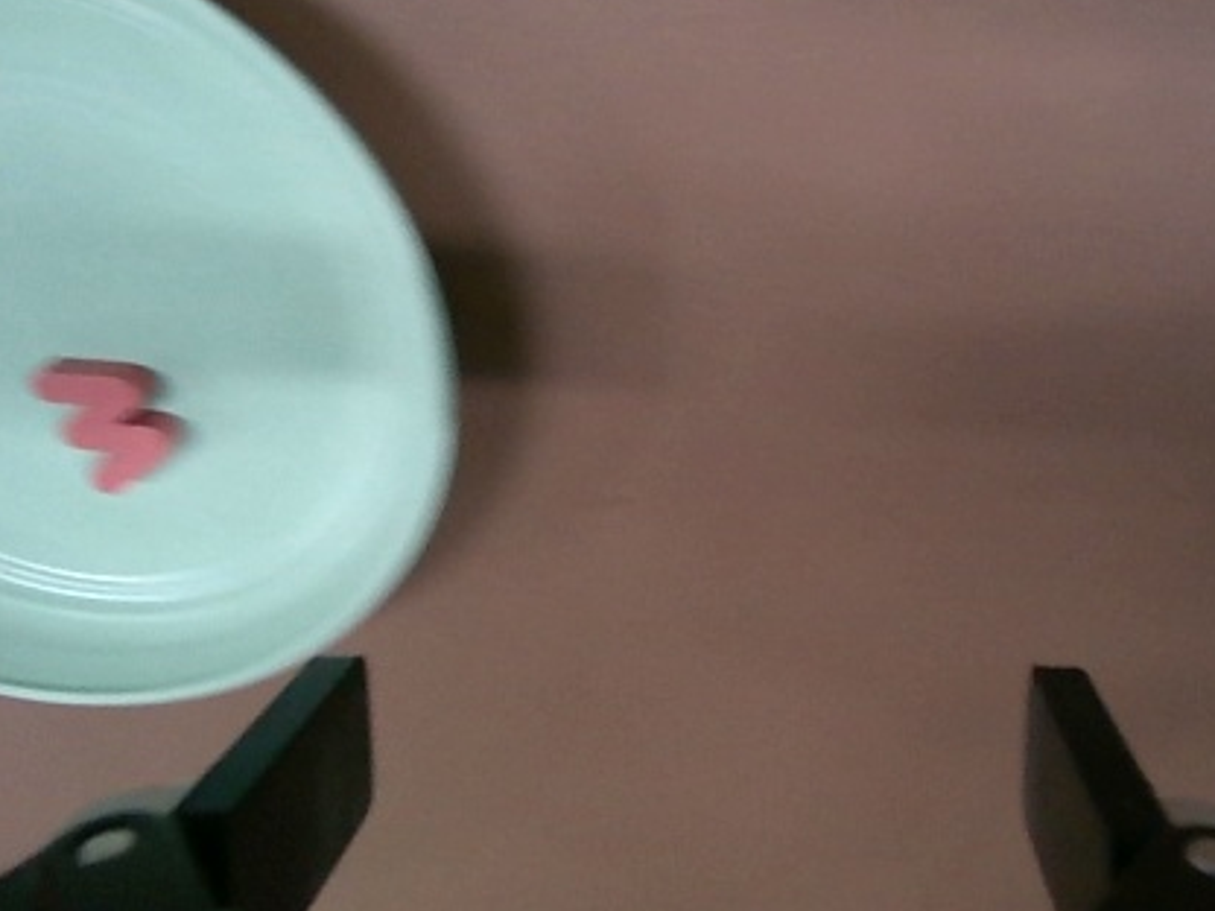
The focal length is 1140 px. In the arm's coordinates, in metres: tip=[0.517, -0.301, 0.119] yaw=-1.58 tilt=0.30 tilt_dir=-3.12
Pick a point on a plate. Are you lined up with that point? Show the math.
Plate: at (83, 173)
Going straight down, the gripper lands at: (723, 354)
Gap right in the image ≈ -0.146 m
Gap up in the image ≈ 0.051 m
Image right, in the arm's axes = (cos(yaw), sin(yaw)) = (cos(-1.58), sin(-1.58)) = (-0.009, -1.000)
Image up, in the arm's axes = (-sin(yaw), cos(yaw)) = (1.000, -0.009)
Move = gap right * image right + gap up * image up = -0.146 * (-0.009, -1.000) + 0.051 * (1.000, -0.009) = (0.052, 0.146) m
Target = tip + move = (0.517, -0.301) + (0.052, 0.146) = (0.569, -0.155) m
Distance to move = sqrt(0.052^2 + 0.146^2) = 0.155 m
Lined up (within 0.02 m)? 0.155 >= 0.02, so no
